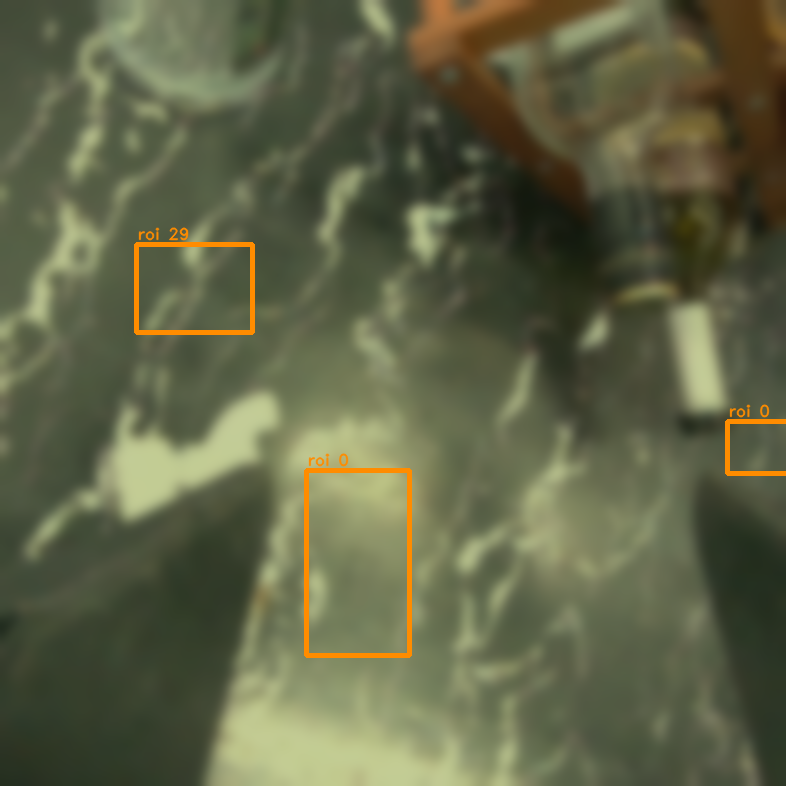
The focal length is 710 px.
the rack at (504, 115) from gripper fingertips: 21.1 cm
